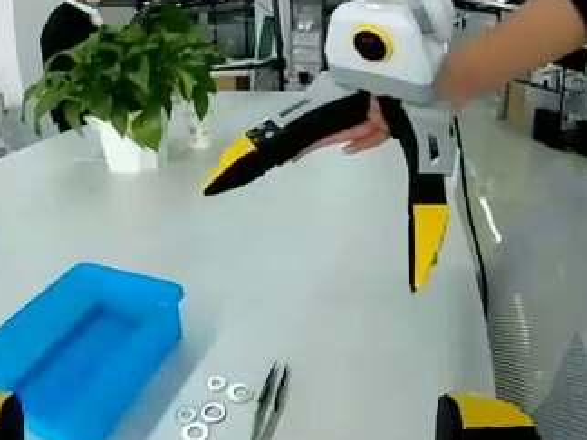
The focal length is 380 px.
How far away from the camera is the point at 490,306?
1.216ft

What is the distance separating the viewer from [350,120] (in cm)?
27.9

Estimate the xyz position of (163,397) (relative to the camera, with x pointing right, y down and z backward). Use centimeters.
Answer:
(-9.4, 13.6, -25.6)

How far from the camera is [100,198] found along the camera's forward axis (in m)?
0.60

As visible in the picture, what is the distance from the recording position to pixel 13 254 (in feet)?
1.39

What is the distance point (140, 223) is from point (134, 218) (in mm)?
22

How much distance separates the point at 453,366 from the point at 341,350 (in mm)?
102

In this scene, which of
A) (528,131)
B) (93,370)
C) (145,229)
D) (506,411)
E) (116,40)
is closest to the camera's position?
(506,411)

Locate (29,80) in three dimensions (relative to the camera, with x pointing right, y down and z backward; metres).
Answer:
(-2.068, -1.164, -2.395)

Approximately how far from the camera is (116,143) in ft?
2.26

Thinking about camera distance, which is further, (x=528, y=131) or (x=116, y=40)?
(x=528, y=131)

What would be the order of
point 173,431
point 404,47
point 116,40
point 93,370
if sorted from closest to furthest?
point 404,47 → point 173,431 → point 93,370 → point 116,40

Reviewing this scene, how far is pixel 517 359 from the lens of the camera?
0.29m

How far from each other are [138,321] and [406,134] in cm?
28.2

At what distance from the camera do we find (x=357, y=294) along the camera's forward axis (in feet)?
1.27

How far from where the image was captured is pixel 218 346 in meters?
0.31

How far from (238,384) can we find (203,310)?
0.10 m

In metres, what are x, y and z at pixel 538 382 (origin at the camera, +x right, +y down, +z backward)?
(0.215, 0.132, -0.254)

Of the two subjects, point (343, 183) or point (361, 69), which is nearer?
point (361, 69)

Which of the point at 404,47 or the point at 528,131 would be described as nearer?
the point at 404,47

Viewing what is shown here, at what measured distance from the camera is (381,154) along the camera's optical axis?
836 mm

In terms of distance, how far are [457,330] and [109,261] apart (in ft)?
1.30

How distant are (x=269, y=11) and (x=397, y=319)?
6.657ft
